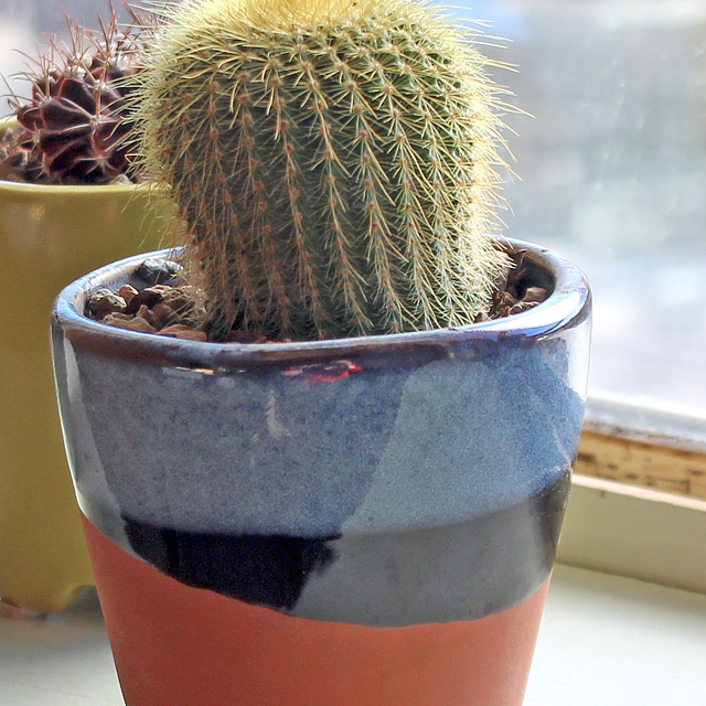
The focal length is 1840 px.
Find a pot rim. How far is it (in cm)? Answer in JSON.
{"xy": [236, 356], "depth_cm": 28.2}
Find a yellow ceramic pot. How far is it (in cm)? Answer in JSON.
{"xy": [9, 345], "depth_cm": 36.4}
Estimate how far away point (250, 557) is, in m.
0.291
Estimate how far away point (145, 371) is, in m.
0.289
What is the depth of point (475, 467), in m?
0.287
